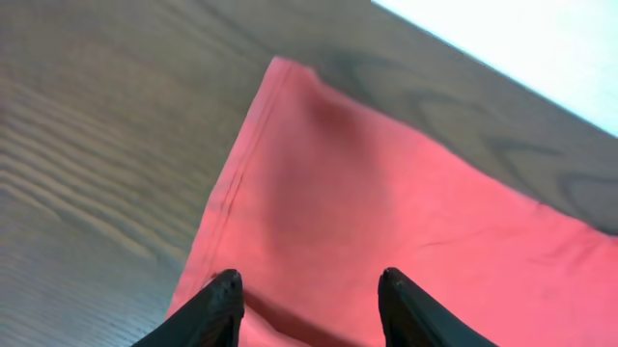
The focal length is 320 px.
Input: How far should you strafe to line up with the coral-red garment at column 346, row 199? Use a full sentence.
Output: The lateral offset of the coral-red garment at column 346, row 199 from the gripper fingertips is 3.3 cm right.
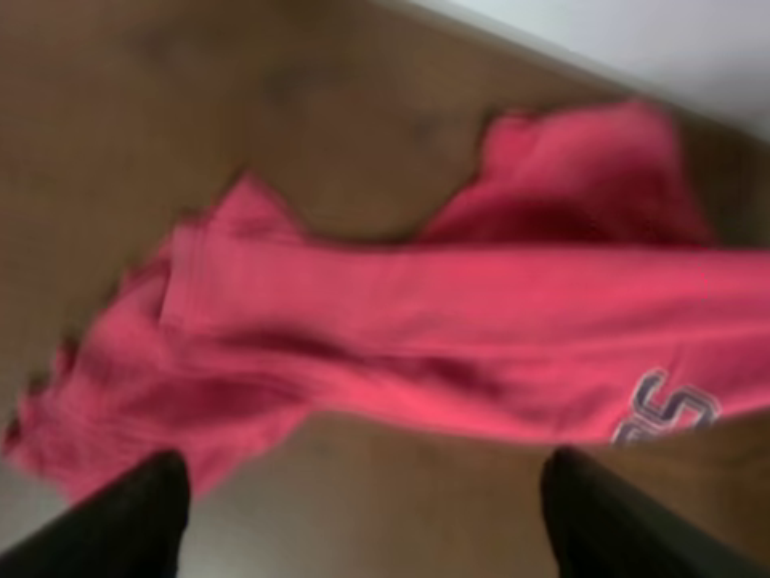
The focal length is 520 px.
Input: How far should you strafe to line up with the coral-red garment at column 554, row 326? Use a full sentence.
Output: The lateral offset of the coral-red garment at column 554, row 326 from the gripper fingertips is 14.1 cm right.
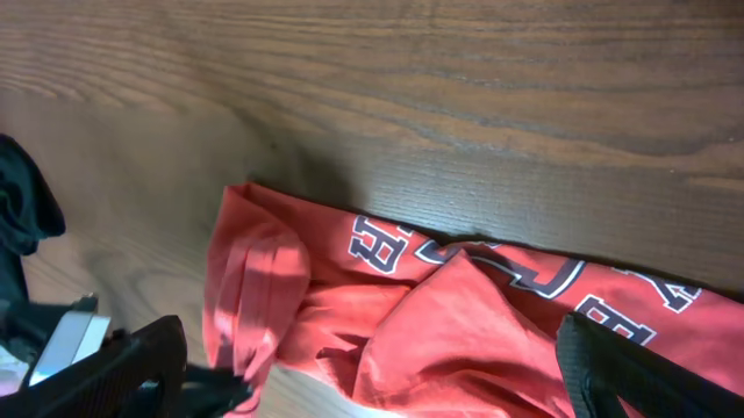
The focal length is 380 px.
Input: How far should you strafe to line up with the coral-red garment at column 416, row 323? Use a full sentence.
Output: The lateral offset of the coral-red garment at column 416, row 323 from the gripper fingertips is 3.4 cm right.
